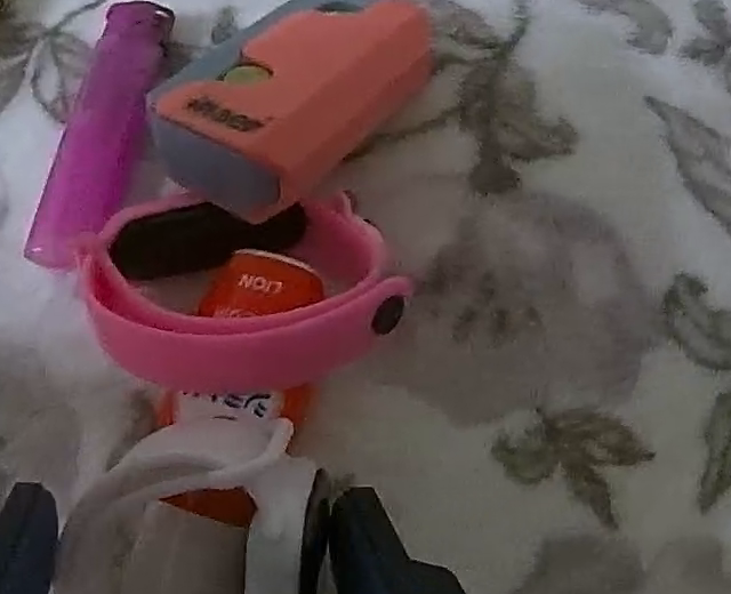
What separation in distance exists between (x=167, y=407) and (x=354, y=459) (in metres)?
0.040

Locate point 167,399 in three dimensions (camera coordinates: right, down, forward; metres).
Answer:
(-0.040, 0.021, 0.137)

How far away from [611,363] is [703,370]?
0.077ft

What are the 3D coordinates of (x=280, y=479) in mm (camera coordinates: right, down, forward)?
(-13, 29, 110)

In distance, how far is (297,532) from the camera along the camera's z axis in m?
0.104

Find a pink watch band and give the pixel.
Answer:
[231, 321]

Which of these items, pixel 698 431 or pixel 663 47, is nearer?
pixel 698 431

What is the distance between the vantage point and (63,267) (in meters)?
0.152

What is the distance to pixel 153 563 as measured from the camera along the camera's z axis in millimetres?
111

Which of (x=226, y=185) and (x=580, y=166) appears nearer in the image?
(x=226, y=185)

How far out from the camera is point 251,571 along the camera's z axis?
0.104 meters

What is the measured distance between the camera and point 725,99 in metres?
0.172

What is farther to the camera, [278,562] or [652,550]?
[652,550]

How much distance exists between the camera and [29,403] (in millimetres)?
143

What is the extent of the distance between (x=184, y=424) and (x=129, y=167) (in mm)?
71

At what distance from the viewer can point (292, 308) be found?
131mm

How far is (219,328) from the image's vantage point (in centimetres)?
11.7

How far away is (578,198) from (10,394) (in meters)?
0.139

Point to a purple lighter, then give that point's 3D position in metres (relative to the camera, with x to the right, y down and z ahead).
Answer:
(98, 127), at (-0.063, -0.042, 0.158)
